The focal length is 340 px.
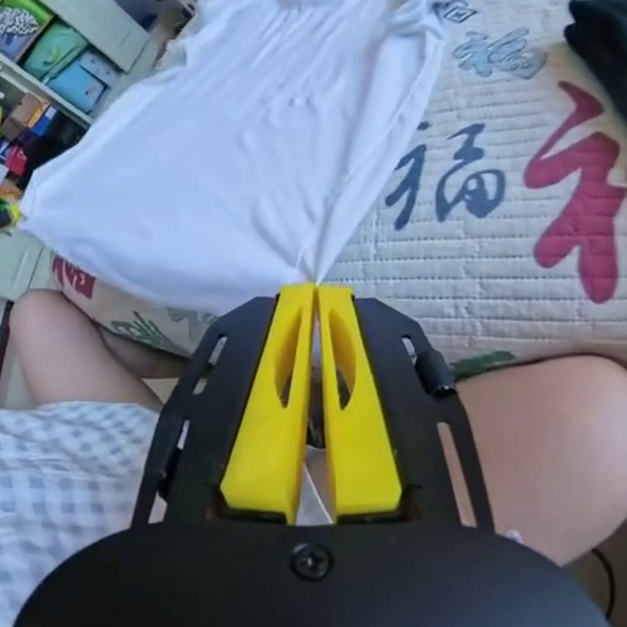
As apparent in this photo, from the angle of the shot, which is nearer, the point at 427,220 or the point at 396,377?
the point at 396,377

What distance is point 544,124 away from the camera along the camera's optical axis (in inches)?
8.01

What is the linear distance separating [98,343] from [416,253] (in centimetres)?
53.6

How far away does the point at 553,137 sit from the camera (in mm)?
198

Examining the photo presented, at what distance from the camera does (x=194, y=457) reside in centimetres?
6.6

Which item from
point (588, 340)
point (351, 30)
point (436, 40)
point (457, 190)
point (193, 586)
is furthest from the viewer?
point (351, 30)

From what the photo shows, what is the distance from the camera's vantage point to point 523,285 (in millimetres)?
199

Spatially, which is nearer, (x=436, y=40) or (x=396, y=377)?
(x=396, y=377)

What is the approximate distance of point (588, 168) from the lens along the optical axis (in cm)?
18.1

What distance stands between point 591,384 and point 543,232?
10.3 centimetres

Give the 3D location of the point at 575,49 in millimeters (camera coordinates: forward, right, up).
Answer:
(189, 226, 222)

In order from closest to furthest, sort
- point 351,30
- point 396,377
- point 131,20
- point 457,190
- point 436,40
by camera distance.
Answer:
point 396,377, point 457,190, point 436,40, point 351,30, point 131,20

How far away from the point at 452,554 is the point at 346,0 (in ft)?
1.79

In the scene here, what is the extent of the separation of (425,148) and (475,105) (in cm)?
6.2

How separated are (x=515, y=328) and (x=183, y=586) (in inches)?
8.98

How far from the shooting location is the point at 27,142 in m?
1.54

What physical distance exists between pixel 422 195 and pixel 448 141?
0.185ft

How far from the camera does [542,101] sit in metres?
0.21

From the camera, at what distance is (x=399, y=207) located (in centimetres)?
24.5

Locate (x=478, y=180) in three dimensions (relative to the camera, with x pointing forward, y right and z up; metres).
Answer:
(0.221, 0.119, 0.094)

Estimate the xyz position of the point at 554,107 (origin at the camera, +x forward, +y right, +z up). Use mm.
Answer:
(201, 189, 158)

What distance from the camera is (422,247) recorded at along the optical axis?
233 mm

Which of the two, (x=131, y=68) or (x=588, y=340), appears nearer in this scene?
(x=588, y=340)
